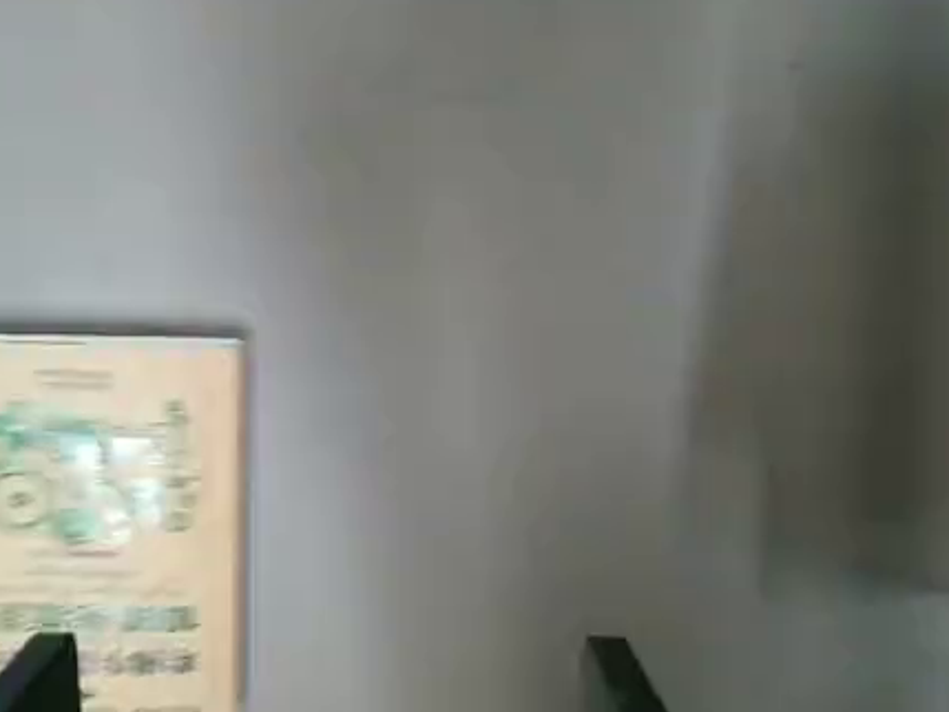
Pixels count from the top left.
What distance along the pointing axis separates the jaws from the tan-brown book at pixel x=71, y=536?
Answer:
approx. 29.1 cm
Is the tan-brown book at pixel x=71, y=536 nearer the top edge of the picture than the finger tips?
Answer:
yes
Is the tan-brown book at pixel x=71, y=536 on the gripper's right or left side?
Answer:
left
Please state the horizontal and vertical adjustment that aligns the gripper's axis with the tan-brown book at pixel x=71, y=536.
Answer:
16.2 cm left, 7.6 cm down
